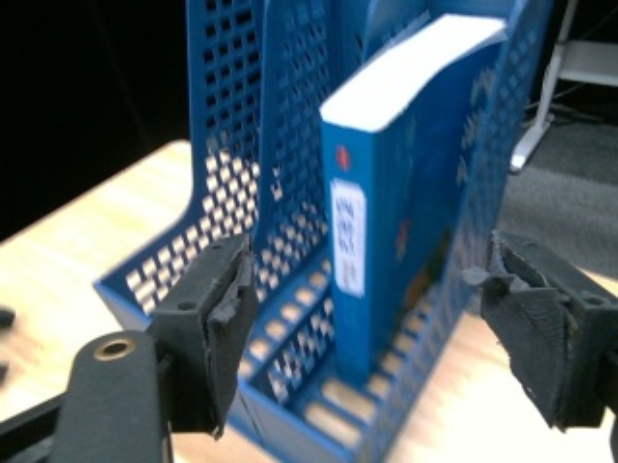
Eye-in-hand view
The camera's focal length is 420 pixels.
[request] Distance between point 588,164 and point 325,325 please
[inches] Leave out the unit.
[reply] 69.4
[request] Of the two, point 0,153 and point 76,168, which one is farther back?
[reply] point 76,168
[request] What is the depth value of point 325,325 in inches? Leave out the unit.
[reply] 14.0
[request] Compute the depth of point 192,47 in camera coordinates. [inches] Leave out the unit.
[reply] 13.8
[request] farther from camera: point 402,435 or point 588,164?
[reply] point 588,164
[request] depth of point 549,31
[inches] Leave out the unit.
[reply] 68.1
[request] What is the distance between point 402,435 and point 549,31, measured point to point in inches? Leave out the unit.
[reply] 78.3
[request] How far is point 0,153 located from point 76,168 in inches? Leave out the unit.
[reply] 8.8
